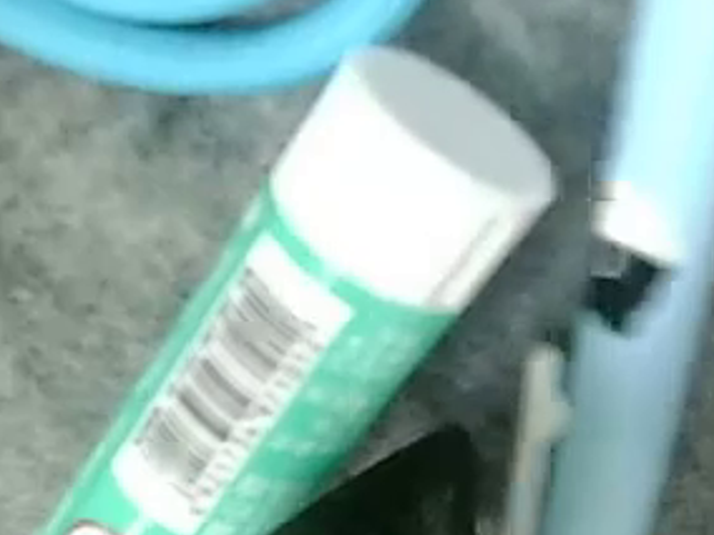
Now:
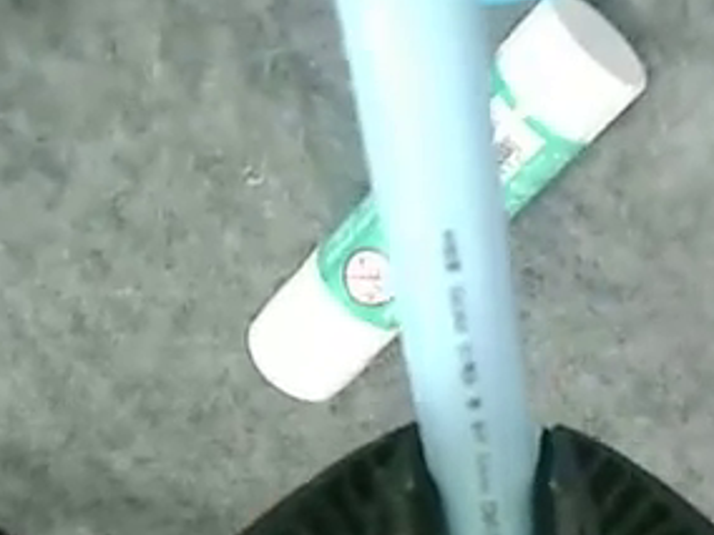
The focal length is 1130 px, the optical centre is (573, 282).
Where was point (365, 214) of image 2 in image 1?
[102, 481]
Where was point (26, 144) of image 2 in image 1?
out of view
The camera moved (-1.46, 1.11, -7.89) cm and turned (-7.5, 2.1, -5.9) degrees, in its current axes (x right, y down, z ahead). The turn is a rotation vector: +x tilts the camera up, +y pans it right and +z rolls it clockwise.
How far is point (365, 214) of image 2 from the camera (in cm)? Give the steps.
Match in image 1: (102, 481)
Lens distortion: small
Without the rotation = (102, 481) rotated by (7.5, -2.1, 5.9) degrees = (48, 282)
Shift in x = 48 − 365 = -317 px
Pixels from centre = 48 − 573 = -525 px
Depth = (focal length × move right − pixels from centre × move ahead) / shift = (1130 × (-1.46) − (-525) × (-7.89)) / (-317) = (-1649.8 − 4142.25) / (-317) = -5792.05 / (-317) = 18.3 cm
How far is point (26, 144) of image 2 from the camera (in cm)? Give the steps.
Match in image 1: out of view, so can't triangulate
Depth by eye ≈ 19.5 cm
